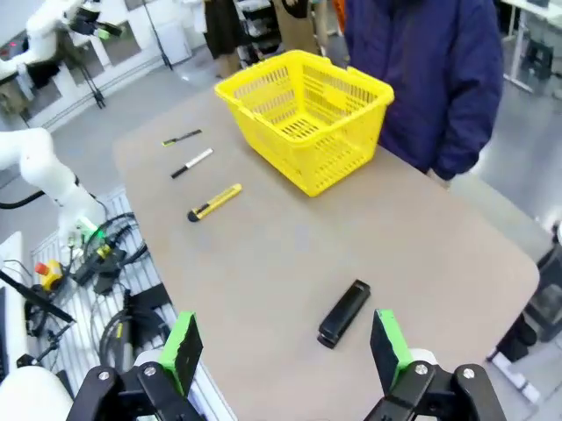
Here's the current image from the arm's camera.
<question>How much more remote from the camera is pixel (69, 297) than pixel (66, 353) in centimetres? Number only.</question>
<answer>12</answer>
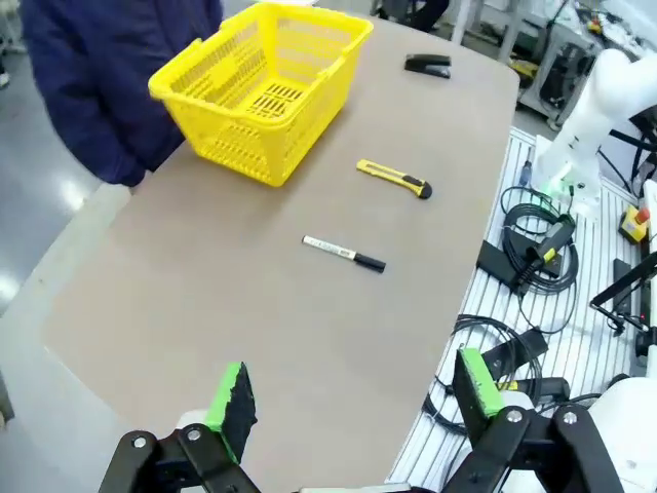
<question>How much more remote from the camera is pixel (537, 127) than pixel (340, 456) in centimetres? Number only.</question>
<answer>171</answer>
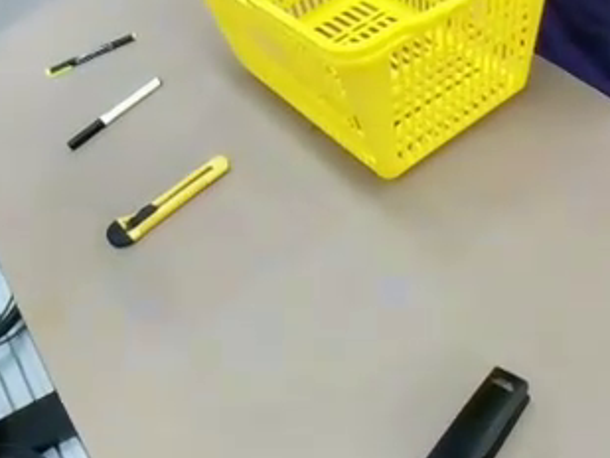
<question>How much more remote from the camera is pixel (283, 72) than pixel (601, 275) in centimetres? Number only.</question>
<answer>13</answer>
